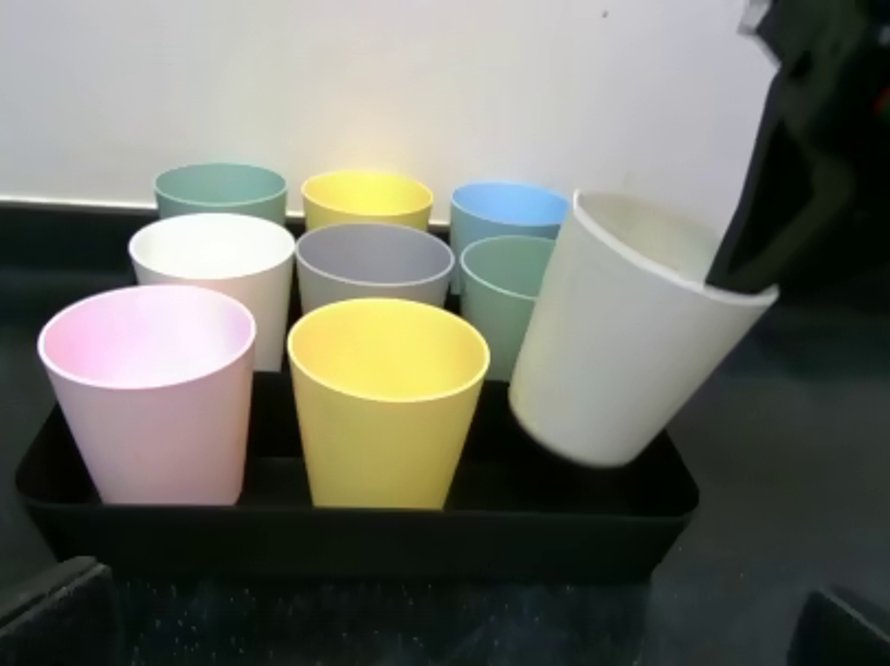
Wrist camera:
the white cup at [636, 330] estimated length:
0.097m
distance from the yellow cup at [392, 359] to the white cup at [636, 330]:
0.110m
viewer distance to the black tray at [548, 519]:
0.264m
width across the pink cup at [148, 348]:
0.065m
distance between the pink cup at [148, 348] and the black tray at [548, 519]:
0.171m
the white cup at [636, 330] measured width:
0.061m
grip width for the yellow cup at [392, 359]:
0.064m
